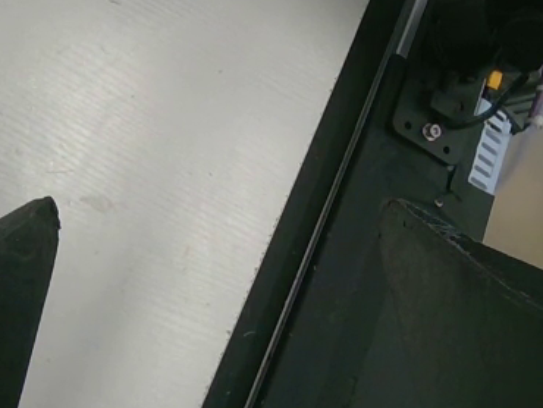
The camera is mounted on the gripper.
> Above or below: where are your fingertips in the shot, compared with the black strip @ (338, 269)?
above
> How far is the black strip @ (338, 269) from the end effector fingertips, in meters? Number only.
0.280
